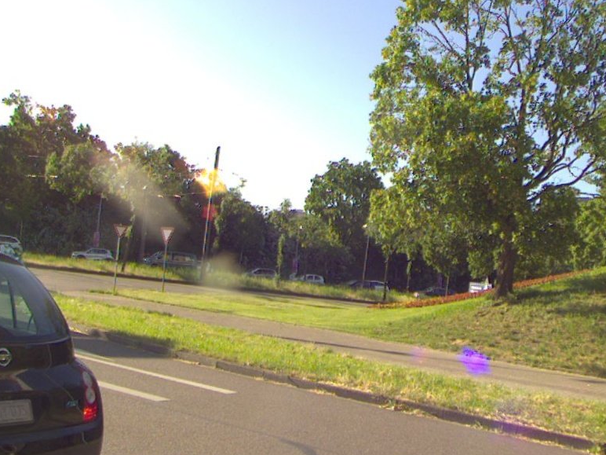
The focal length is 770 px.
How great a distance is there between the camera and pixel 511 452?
336 inches

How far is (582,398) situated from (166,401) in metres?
7.00

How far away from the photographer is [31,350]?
4096 mm

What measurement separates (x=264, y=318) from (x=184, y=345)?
13505 mm

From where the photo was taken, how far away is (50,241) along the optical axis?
73782 millimetres

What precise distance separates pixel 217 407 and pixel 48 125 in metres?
71.3

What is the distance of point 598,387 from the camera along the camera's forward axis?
14.4m

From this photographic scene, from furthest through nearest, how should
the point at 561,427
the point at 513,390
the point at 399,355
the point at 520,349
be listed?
the point at 520,349 > the point at 399,355 > the point at 513,390 > the point at 561,427

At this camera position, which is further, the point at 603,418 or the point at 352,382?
the point at 352,382

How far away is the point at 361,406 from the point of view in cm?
1037

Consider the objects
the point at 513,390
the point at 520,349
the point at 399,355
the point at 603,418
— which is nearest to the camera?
the point at 603,418

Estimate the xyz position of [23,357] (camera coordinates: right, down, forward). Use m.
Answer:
(-1.43, 0.64, 3.94)

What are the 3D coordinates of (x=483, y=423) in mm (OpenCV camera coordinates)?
(2328, 2449, 9839)

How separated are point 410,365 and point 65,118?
6956 centimetres

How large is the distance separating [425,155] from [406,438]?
12.6m

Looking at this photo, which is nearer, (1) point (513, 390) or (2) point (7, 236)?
(1) point (513, 390)

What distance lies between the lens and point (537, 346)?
1920 centimetres

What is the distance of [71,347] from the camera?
4.40m

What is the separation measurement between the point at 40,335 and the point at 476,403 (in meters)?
7.53

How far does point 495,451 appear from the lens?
8377 millimetres

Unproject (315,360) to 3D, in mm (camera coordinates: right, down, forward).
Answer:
(237, 2281, 13655)

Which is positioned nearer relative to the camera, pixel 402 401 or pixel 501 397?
pixel 402 401

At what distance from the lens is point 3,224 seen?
72.2 m
